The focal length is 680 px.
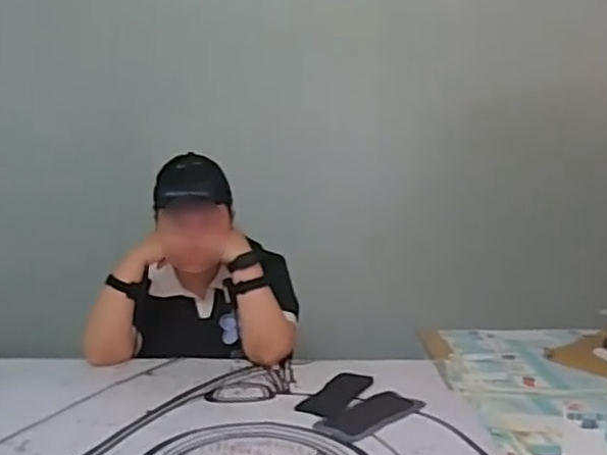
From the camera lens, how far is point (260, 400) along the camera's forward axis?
1.32 metres

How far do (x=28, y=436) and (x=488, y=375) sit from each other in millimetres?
926

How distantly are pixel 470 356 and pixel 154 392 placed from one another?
716 mm

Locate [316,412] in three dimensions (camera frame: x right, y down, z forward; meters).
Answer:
(0.025, 0.348, 1.273)

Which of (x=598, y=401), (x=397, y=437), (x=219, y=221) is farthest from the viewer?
(x=219, y=221)

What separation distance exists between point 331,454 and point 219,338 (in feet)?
2.20

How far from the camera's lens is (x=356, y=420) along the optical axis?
1.24m

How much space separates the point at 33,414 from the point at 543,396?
989mm

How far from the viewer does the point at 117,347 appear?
1.51 meters

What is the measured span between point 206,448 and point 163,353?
0.57 m

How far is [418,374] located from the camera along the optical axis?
1458 millimetres

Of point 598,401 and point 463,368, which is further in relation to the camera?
point 463,368

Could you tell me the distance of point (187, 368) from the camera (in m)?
1.48

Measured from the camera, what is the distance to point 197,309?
1.70m

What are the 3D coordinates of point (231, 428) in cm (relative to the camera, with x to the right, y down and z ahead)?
(-12.9, 35.8, 120.3)

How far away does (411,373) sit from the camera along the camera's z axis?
1.47 meters

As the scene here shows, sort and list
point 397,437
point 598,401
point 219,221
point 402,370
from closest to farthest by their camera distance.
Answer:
point 397,437 < point 598,401 < point 402,370 < point 219,221

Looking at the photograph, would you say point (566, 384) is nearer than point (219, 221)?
Yes

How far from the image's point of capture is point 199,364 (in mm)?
1512

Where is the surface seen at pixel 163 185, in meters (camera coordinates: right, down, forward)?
(-0.331, -0.100, 1.603)

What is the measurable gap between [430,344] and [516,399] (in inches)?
15.15

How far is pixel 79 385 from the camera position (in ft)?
4.61

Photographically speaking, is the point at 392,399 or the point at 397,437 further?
the point at 392,399
